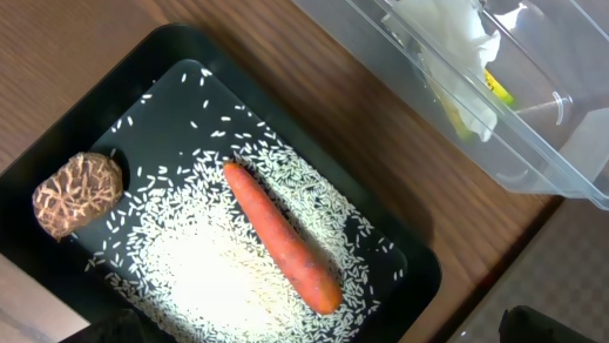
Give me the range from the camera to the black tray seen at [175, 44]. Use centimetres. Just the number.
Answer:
27.0
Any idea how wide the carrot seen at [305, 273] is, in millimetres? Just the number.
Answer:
23
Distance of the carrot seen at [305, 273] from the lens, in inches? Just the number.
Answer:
10.9
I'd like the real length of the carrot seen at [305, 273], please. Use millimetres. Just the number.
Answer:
135
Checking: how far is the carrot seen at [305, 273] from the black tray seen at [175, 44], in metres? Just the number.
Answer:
0.188
